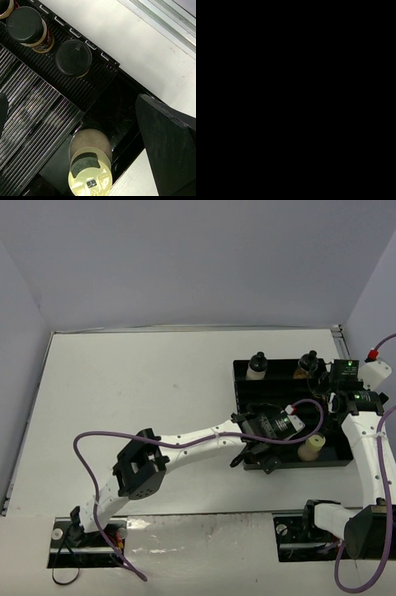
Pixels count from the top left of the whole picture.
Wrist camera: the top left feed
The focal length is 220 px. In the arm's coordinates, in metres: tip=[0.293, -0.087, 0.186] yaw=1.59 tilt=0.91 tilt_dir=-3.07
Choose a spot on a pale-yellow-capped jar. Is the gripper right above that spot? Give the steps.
Pale-yellow-capped jar: pixel (89, 173)
Where the gripper would land: (79, 87)
Offset right in the image ≈ 0.013 m
Offset up in the image ≈ -0.084 m
Image right, in the arm's axes = (cos(yaw), sin(yaw)) = (cos(1.59), sin(1.59)) = (-0.019, 1.000)
Image up, in the arm's axes = (-sin(yaw), cos(yaw)) = (-1.000, -0.019)
Move = offset right · image right + offset up · image up = 0.013 · (-0.019, 1.000) + (-0.084) · (-1.000, -0.019) = (0.084, 0.015) m
New position = tip + move = (0.293, -0.087) + (0.084, 0.015) = (0.377, -0.072) m
Distance to move = √(0.084² + 0.015²) = 0.085 m
Lined up (within 0.02 m)? 0.085 ≥ 0.02, so no
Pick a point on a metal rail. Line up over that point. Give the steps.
Metal rail: pixel (159, 20)
Where the gripper would land: (79, 87)
Offset right in the image ≈ 0.131 m
Offset up in the image ≈ 0.109 m
Image right, in the arm's axes = (cos(yaw), sin(yaw)) = (cos(1.59), sin(1.59)) = (-0.019, 1.000)
Image up, in the arm's axes = (-sin(yaw), cos(yaw)) = (-1.000, -0.019)
Move = offset right · image right + offset up · image up = 0.131 · (-0.019, 1.000) + 0.109 · (-1.000, -0.019) = (-0.111, 0.129) m
New position = tip + move = (0.293, -0.087) + (-0.111, 0.129) = (0.182, 0.042) m
Distance to move = √((-0.111)² + 0.129²) = 0.170 m
Lined up already (within 0.02 m)? 0.170 ≥ 0.02, so no
